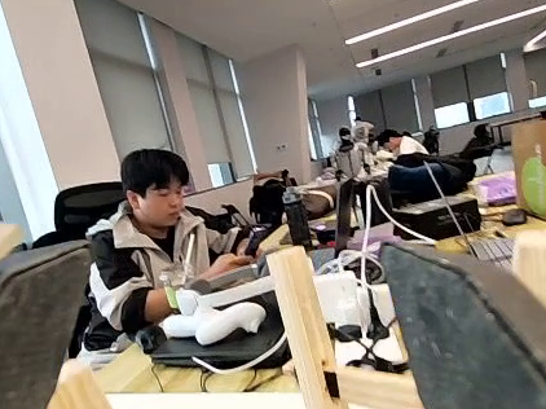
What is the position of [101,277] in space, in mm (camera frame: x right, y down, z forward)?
(-507, 216, 1107)

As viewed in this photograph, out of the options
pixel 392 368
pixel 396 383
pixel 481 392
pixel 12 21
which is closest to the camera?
pixel 481 392

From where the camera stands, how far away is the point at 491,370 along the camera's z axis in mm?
61

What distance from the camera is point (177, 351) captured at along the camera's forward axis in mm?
692

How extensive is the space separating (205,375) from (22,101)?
4.968 feet

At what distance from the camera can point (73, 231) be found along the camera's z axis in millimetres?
1344

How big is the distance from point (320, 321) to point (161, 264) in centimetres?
93.8

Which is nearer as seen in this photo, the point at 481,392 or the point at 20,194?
the point at 481,392

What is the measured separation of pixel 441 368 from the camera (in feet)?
0.236

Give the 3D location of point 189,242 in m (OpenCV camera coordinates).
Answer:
(-0.282, 0.129, 1.295)

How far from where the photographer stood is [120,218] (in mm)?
1201

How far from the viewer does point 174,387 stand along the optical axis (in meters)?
0.615

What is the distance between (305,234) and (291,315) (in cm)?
113.1

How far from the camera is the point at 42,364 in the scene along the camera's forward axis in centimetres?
6.9

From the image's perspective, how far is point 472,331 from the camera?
65 millimetres

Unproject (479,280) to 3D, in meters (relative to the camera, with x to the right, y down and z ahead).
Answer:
(0.034, 0.013, 0.068)

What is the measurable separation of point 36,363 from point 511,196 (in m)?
1.623

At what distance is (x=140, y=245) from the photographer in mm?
1153

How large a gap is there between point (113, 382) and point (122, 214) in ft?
2.104

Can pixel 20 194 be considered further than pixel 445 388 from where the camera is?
Yes

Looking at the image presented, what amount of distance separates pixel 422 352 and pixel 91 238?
127.6 centimetres

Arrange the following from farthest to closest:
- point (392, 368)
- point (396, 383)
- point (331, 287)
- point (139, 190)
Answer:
point (139, 190) > point (331, 287) > point (392, 368) > point (396, 383)

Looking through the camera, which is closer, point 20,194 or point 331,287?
point 331,287
